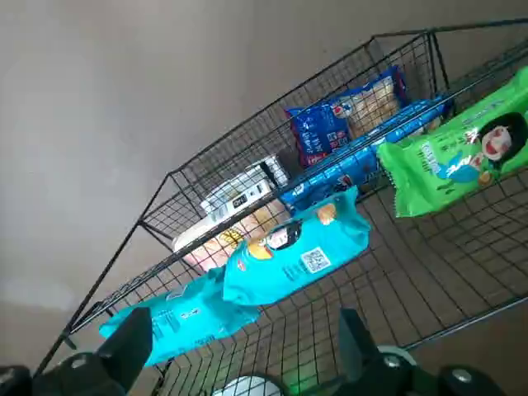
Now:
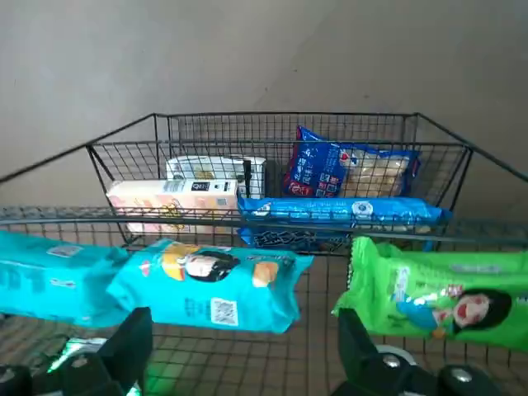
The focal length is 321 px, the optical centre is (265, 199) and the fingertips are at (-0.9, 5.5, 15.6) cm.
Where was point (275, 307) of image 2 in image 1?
[349, 230]
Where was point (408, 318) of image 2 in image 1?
[454, 180]
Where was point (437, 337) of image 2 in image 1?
[485, 180]
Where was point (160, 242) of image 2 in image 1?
[239, 244]
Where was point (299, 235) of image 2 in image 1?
[338, 186]
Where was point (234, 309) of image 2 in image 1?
[321, 252]
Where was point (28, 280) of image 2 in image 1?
[166, 325]
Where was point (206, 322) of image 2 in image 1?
[308, 276]
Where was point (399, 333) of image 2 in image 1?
[456, 196]
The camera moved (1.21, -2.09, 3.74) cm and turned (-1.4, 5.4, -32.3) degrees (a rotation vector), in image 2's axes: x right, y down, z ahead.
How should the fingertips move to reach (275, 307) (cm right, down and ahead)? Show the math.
Same point in image 1: (349, 230)
Lens distortion: small
With the camera's turn undone = (349, 230) rotated by (1.4, -5.4, 32.3) degrees = (292, 253)
Parallax in y = 253 - 307 = -54 px
Pixels from centre = 253 - 199 = 54 px
Depth = (focal length * move down - pixels from centre * move ahead) / parallax = (321 * (-2.09) - 54 * 3.74) / (-54) = (-670.89 - 201.96) / (-54) = -872.85 / (-54) = 16.2 cm
Right of the camera = (x - centre x) * depth / focal length = (275 - 265) * 16.2 / 321 = 0.5 cm
Down from the camera = (y - centre y) * depth / focal length = (307 - 199) * 16.2 / 321 = 5.5 cm
From the fingertips = (right, down, depth) - fingertips = (0.5, 5.5, 16.2) - (-0.9, 5.5, 15.6) = (1.4, 0.0, 0.6) cm
Would the fingertips close on that exact spot? maybe
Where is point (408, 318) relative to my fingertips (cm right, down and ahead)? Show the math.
Same point in image 1: (454, 180)
Lens distortion: small
With the camera's turn undone = (454, 180) rotated by (1.4, -5.4, 32.3) degrees = (401, 264)
Parallax in y = 264 - 318 = -54 px
Pixels from centre = 264 - 199 = 65 px
Depth = (focal length * move down - pixels from centre * move ahead) / parallax = (321 * (-2.09) - 65 * 3.74) / (-54) = (-670.89 - 243.1) / (-54) = -913.99 / (-54) = 16.9 cm
Right of the camera ~ 7.7 cm
Down from the camera ~ 6.4 cm
From the fingertips = (right, down, depth) - fingertips = (7.7, 6.4, 16.9) - (-0.9, 5.5, 15.6) = (8.6, 0.9, 1.3) cm
Would the fingertips close on that exact spot? no
